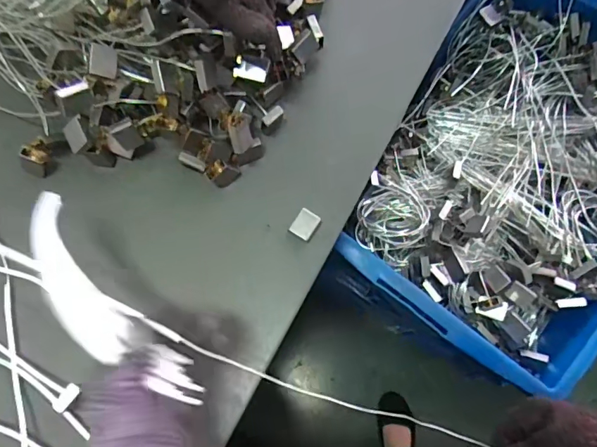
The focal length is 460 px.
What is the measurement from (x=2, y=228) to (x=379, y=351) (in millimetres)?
879

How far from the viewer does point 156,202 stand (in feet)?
1.773

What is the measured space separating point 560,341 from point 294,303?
393 millimetres

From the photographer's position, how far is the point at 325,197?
53.3 cm

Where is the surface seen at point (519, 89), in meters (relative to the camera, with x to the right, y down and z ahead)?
(0.321, -0.194, 0.662)

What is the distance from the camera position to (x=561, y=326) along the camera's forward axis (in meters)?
0.636

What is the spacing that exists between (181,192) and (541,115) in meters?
0.523

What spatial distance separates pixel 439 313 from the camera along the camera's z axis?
1.936 ft

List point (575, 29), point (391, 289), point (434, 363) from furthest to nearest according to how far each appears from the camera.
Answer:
point (434, 363), point (575, 29), point (391, 289)

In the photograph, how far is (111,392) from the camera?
1.111ft

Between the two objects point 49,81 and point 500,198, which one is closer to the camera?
point 49,81

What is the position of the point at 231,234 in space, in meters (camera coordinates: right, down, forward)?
(-0.076, 0.012, 0.526)

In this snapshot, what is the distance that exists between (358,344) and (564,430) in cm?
77.3

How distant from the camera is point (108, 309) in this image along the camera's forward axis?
1.205ft

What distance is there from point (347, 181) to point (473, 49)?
423 millimetres

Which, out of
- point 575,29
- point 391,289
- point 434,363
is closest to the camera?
point 391,289

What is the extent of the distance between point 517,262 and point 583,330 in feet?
0.391

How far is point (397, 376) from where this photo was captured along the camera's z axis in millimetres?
1135

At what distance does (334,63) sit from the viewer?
590mm

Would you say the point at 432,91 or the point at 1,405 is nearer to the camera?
the point at 1,405

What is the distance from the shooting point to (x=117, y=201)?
21.16 inches

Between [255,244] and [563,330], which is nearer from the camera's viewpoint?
[255,244]

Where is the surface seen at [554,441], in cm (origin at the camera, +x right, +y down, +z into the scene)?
(23.0, 19.6, 41.1)
